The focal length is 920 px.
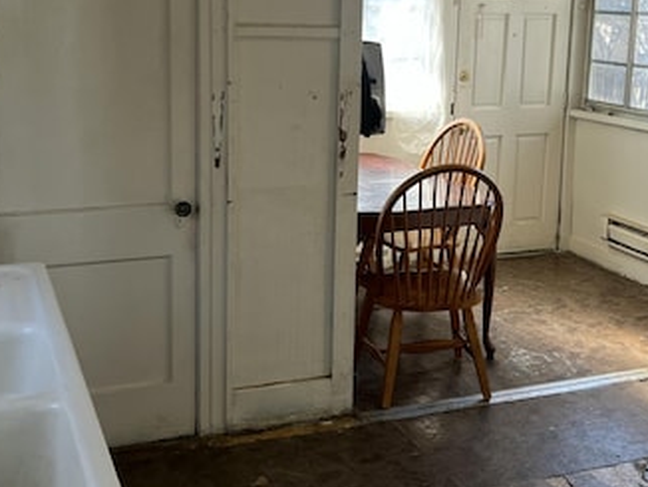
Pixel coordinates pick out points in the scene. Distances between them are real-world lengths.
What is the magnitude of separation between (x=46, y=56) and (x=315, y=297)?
1.24 metres

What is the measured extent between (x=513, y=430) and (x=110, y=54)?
1.93m

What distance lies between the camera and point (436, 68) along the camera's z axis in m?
5.12

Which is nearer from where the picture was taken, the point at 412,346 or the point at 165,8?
the point at 165,8

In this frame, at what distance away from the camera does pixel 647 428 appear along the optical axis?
3393 millimetres

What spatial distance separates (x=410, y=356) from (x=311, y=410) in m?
0.84

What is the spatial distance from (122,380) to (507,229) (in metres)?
3.11

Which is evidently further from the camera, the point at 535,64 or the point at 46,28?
the point at 535,64

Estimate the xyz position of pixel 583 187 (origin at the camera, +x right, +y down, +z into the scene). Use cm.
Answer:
(159, -34, 555)

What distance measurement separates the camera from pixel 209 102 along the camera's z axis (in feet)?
9.87

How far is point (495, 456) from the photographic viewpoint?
126 inches

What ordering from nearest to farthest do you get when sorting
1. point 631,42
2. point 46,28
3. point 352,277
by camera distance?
1. point 46,28
2. point 352,277
3. point 631,42

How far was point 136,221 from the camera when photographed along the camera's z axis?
3.05 metres

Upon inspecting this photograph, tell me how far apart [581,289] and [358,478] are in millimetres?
2429

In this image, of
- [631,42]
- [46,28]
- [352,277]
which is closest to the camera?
[46,28]

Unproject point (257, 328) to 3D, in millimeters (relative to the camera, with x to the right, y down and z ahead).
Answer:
(-233, 298, 3275)

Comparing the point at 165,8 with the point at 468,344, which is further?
the point at 468,344

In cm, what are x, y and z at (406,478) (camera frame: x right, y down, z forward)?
(27, 76, 304)

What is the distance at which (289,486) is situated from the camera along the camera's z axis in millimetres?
2978

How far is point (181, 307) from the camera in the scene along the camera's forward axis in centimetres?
317

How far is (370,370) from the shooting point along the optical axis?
3.98 m

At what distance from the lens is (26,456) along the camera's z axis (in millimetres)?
1620

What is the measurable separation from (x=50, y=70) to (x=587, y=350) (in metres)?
2.63
